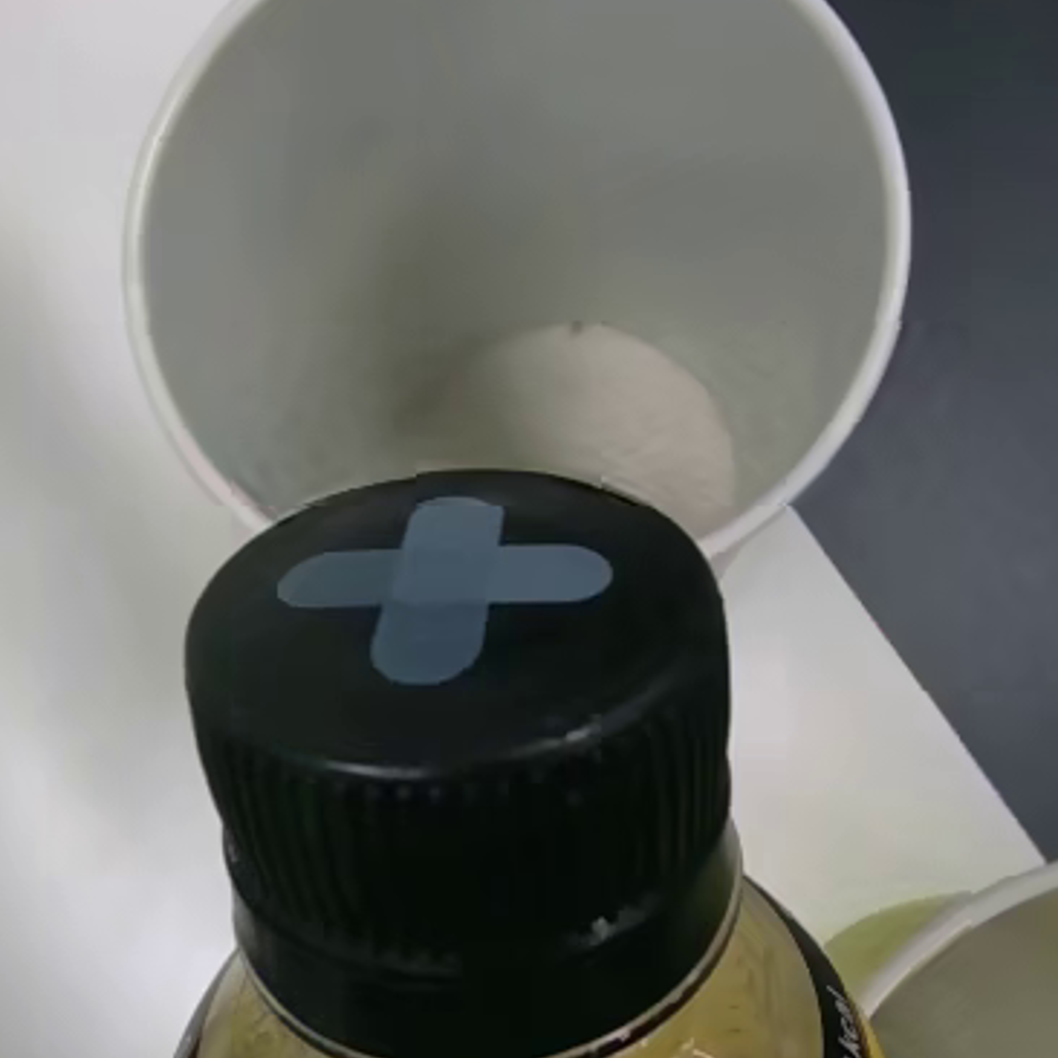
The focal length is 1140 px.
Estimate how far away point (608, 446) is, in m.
0.52
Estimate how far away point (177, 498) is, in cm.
54.5
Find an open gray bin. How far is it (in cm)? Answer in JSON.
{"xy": [513, 203], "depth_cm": 43.6}
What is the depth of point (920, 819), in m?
0.49
